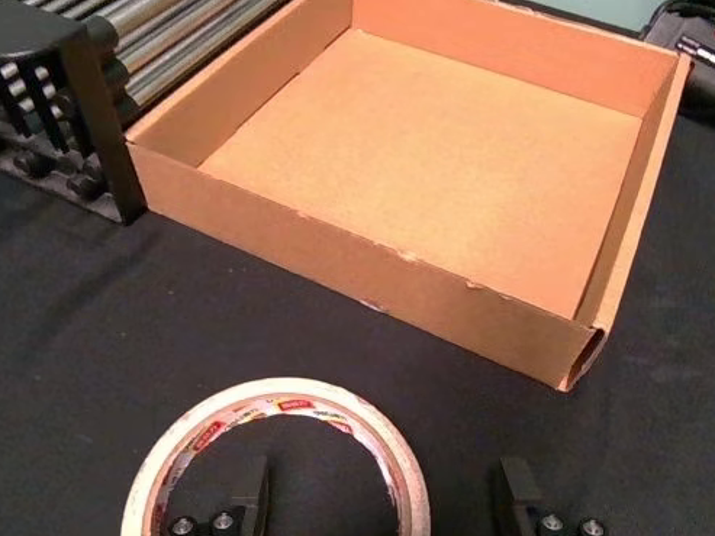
1. For this photo, is the brown box at pixel 432,152 or the white tape at pixel 280,394 closer to the camera?
Options: the white tape | the brown box
the white tape
2. Does the point at 15,354 sit beyond the 10 centimeters mark from the camera?
Options: No | Yes
Yes
3. In this image, is the point at 122,52 over 44 centimeters away from the camera?
Options: No | Yes
No
4. Estimate the distance between the camera and the point at 299,229.
Options: 47.0 centimeters | 21.8 centimeters
21.8 centimeters
